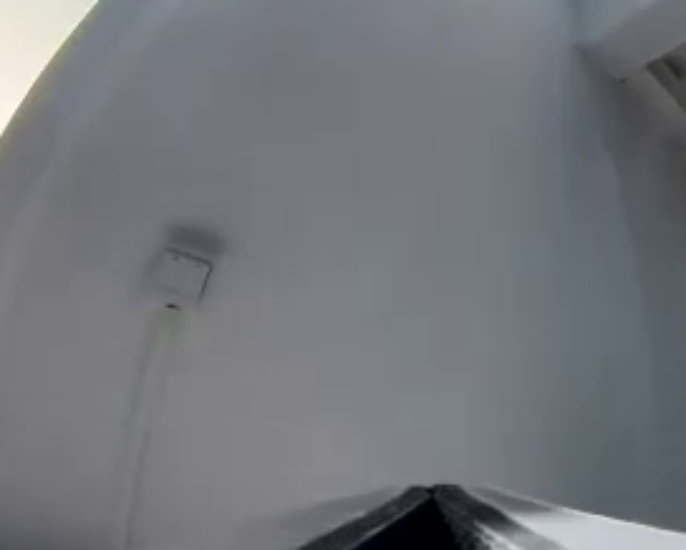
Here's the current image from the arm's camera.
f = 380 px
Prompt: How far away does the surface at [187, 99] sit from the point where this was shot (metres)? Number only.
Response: 0.633

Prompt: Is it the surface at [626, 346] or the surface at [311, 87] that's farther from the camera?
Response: surface at [626, 346]

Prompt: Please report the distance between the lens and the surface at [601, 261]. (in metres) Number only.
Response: 0.873

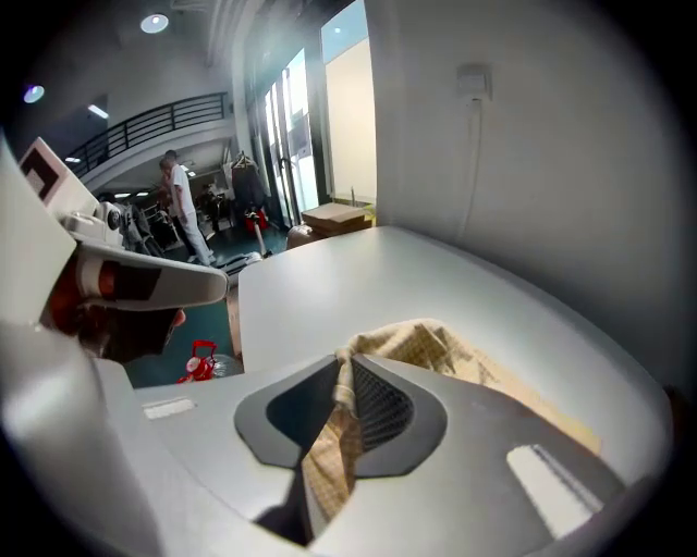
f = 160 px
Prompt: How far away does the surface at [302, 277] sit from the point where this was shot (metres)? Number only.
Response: 0.371

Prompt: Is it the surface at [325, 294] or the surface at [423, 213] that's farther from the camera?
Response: surface at [423, 213]

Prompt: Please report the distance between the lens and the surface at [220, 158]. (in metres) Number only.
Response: 2.629

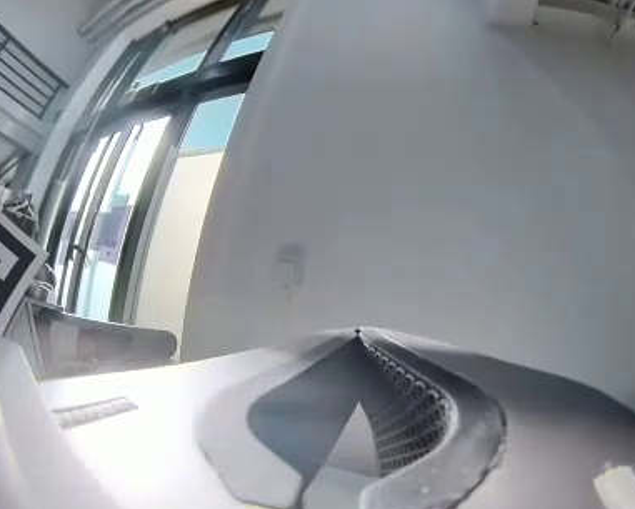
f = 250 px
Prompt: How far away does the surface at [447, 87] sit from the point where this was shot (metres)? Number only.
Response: 0.690

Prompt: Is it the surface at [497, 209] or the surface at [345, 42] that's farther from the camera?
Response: surface at [345, 42]

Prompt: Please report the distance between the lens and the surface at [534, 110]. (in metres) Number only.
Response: 0.565

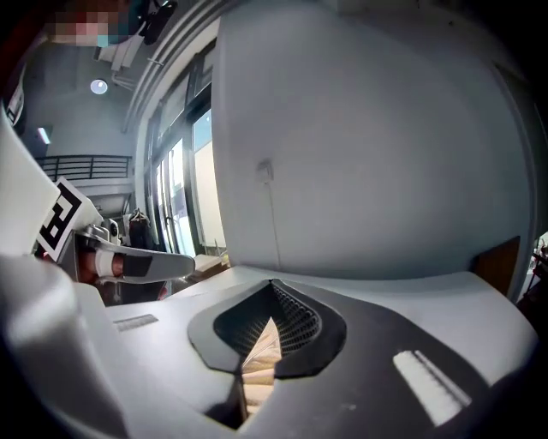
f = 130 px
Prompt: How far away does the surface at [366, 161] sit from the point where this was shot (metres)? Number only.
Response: 0.432

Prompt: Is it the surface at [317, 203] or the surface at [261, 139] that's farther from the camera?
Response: surface at [261, 139]

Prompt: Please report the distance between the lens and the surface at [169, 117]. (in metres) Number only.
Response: 1.719

